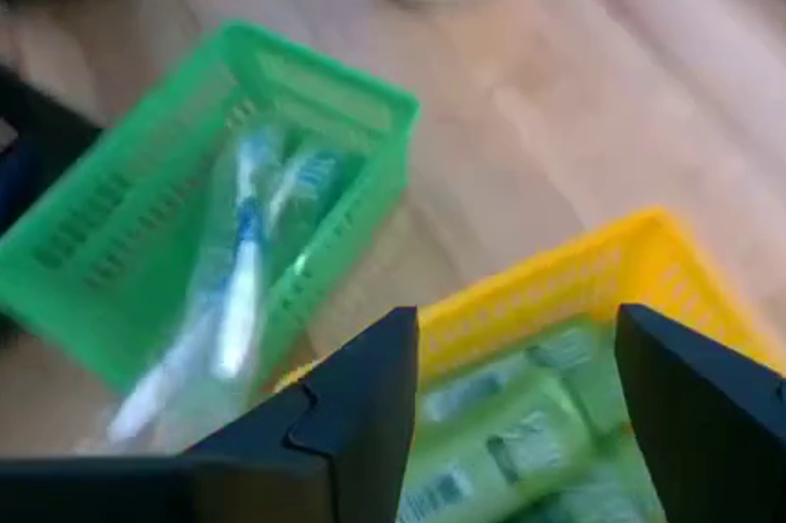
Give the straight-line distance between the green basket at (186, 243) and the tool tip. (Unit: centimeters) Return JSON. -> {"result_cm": 22.1}
